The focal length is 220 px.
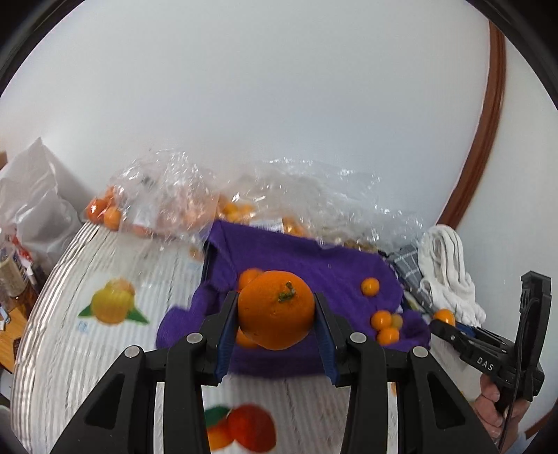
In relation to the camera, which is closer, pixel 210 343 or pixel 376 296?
pixel 210 343

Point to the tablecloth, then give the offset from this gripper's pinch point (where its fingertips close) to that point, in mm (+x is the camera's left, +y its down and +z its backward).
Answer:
[102, 278], offset (213, 9, -67)

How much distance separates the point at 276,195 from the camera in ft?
1.185

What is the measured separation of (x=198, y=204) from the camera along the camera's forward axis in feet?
0.983

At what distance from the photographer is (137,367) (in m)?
0.055

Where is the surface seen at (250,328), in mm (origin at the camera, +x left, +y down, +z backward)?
(12, 41, -98)

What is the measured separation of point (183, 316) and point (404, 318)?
326mm

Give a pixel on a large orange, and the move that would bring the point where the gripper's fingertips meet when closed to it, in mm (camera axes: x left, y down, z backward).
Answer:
(276, 309), offset (0, -4, 36)

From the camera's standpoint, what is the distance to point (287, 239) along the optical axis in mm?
347

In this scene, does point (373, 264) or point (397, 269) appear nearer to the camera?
point (373, 264)

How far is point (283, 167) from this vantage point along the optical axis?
37.6 centimetres

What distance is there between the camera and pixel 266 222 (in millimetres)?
357

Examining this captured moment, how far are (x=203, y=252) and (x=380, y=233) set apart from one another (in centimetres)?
32.1

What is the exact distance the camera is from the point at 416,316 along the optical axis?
0.281 meters

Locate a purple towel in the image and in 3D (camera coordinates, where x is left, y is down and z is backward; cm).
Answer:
[314, 265], at (-6.6, 3.9, -35.9)

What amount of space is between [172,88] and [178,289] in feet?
1.092

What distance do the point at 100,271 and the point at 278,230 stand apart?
280 mm

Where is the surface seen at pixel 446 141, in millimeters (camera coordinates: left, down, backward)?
(-500, -294, -425)

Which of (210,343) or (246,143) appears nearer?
(210,343)

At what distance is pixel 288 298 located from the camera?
0.097 meters
